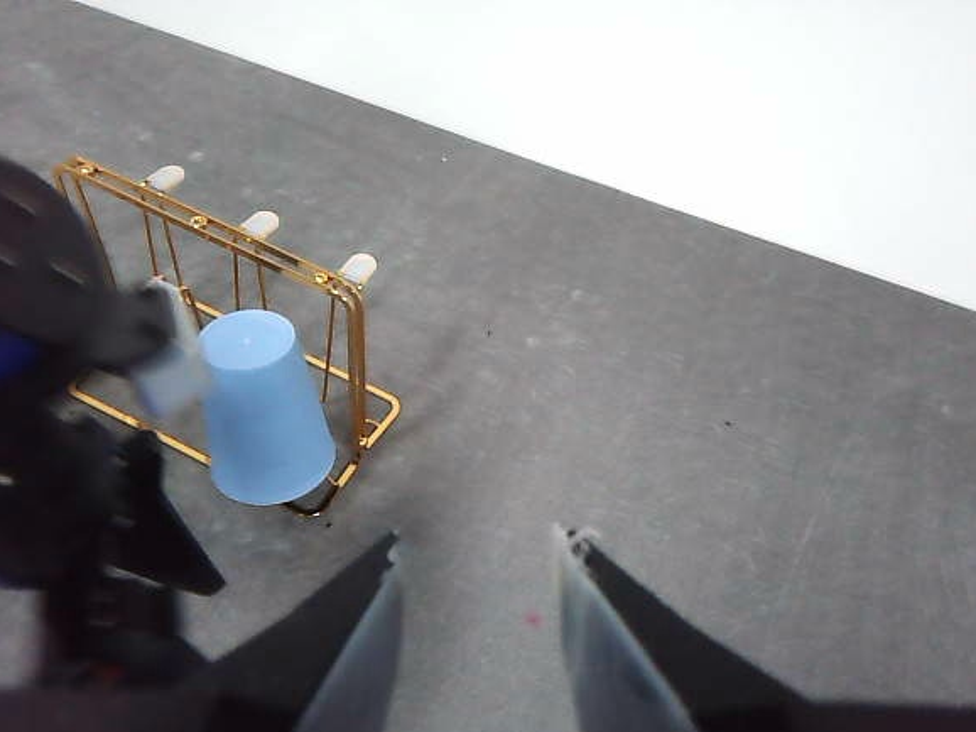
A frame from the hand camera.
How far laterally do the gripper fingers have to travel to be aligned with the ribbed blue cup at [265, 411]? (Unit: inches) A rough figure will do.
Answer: 5 inches to the left
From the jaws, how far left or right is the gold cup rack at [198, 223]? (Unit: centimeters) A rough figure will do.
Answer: 18 centimeters to the left
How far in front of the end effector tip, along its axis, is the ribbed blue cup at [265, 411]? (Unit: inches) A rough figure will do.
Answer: about 12 inches
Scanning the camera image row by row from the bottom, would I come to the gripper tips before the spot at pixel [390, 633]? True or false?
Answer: false
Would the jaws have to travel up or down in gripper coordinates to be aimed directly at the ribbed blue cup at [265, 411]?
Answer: down
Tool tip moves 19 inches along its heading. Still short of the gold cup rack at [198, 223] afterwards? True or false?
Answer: false
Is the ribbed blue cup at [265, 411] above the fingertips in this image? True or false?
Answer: true
